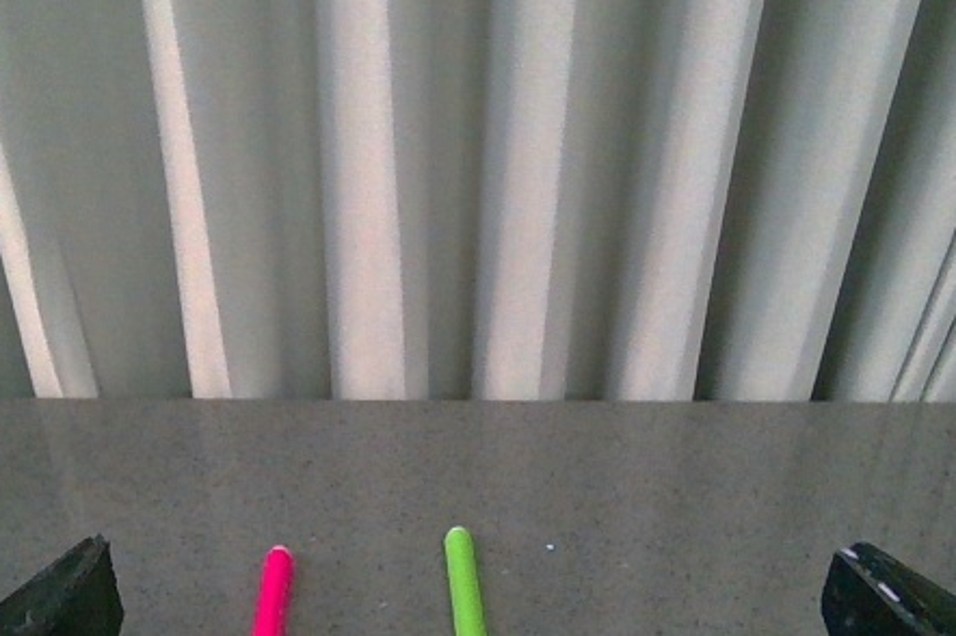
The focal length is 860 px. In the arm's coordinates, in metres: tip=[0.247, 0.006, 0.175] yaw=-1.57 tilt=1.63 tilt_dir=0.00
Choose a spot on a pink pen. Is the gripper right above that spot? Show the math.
Pink pen: pixel (277, 580)
Where the gripper would land: below the image
Offset right in the image ~ -0.075 m
Offset up in the image ~ 0.293 m
Image right, in the arm's axes = (cos(yaw), sin(yaw)) = (cos(-1.57), sin(-1.57)) = (0.001, -1.000)
Image up, in the arm's axes = (-sin(yaw), cos(yaw)) = (1.000, 0.001)
Move = offset right * image right + offset up * image up = -0.075 * (0.001, -1.000) + 0.293 * (1.000, 0.001) = (0.293, 0.075) m
New position = tip + move = (0.247, 0.006) + (0.293, 0.075) = (0.540, 0.081) m
Distance to move = sqrt(0.293**2 + 0.075**2) = 0.302 m
Lined up (within 0.02 m)? 0.302 >= 0.02, so no
